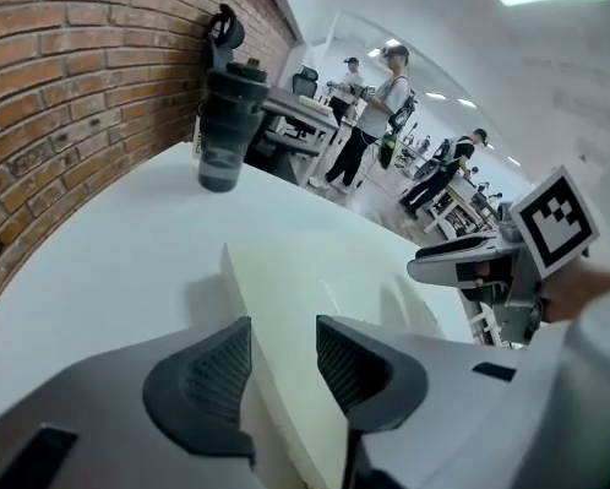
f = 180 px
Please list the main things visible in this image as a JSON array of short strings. ["gripper fingers", "second gripper with a black-and-white marker", "pale flat slab", "white table", "dark bottle", "brick wall", "people wearing caps", "desks", "ceiling lights"]
In this image, is the point at column 213, row 235 over 4.1 inches away from the camera? yes
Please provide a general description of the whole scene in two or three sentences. The view looks past a pair of dark, ridged gripper fingers towards a pale, flat slab on a white table, with a second gripper bearing a black-and-white square marker on the right. A brick wall runs along the left side. In the background, several people wearing caps stand in a bright room with desks and ceiling lights.
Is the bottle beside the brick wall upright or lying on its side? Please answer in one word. Upright
What's the as-the-crow-flies distance from the dark lidded bottle located at column 224, row 126 to the point at column 444, row 223? 161.8 inches
closer to camera: the dark lidded bottle located at column 224, row 126 or the point at column 191, row 342? the point at column 191, row 342
Tell me how far into the scene the point at column 428, row 275 sits, measured from the camera. 7.5 inches
